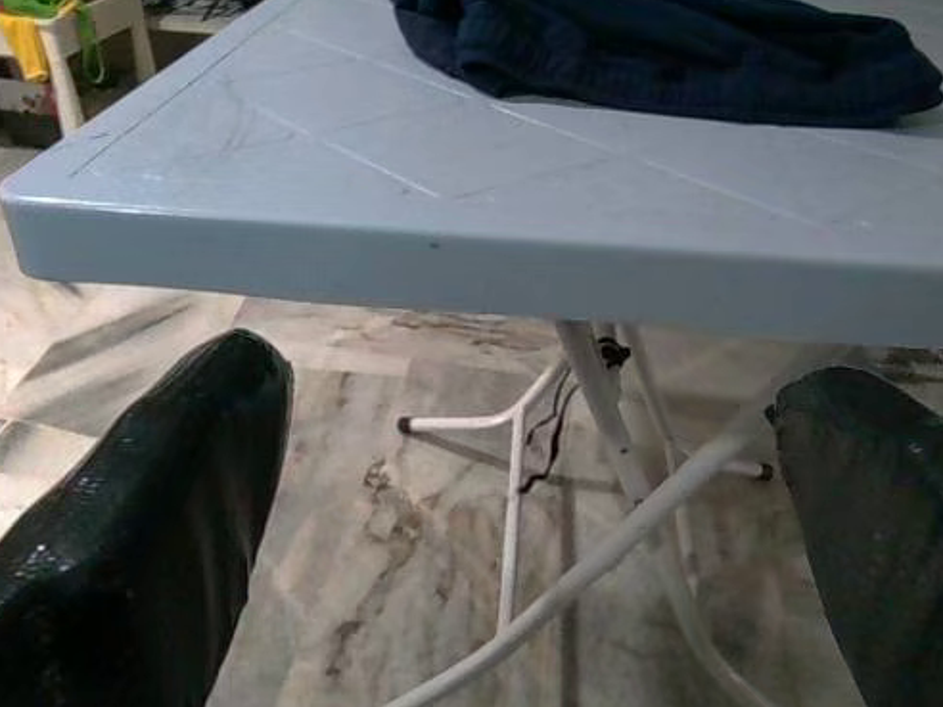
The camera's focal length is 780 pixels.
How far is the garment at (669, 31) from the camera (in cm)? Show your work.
Actual span: about 34.3 cm
Endpoints: (396, 4), (926, 58)
Span in the image = sqrt((926 - 396)^2 + (58 - 4)^2) = 533 px
Depth = focal length * actual span / span in the image = 780 * 34.3 / 533 = 50.2 cm
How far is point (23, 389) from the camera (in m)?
1.341
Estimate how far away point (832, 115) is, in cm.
46.0
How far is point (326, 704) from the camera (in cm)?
92.2
